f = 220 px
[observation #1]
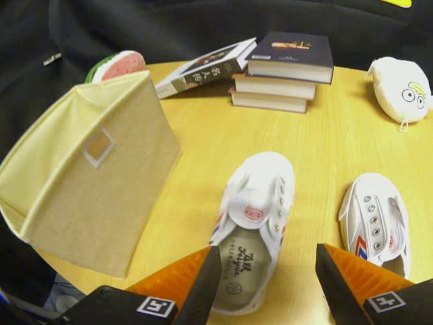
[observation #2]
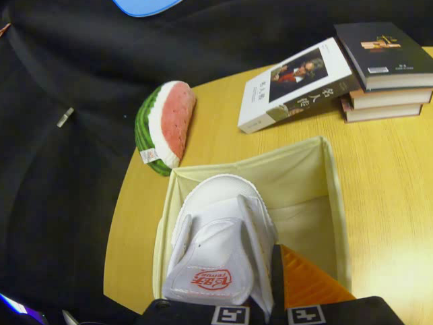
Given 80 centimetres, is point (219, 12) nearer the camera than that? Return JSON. {"value": true}
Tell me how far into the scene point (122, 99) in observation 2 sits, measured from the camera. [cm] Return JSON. {"value_cm": 79.7}
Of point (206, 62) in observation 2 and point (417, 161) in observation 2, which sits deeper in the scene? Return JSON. {"value": "point (206, 62) in observation 2"}
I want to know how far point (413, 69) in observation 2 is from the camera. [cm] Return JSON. {"value_cm": 22.6}
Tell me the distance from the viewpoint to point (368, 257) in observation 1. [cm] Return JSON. {"value_cm": 16.0}
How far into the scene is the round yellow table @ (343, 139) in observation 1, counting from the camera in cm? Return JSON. {"value_cm": 35.0}
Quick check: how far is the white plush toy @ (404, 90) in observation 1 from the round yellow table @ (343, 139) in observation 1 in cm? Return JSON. {"value_cm": 18.9}
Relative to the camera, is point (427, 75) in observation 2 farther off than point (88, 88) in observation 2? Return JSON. {"value": false}
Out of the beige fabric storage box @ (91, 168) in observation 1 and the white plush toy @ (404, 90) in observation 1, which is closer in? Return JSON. {"value": "beige fabric storage box"}
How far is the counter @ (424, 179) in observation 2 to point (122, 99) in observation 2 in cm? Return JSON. {"value_cm": 96.0}
